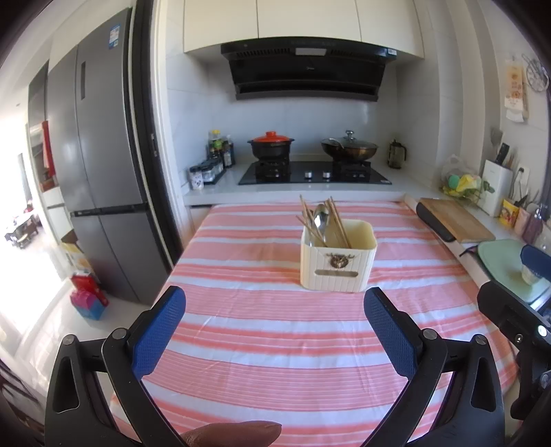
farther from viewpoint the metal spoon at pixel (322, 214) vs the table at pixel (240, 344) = metal spoon
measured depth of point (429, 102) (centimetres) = 75
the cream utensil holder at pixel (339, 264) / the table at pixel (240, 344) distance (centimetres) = 26
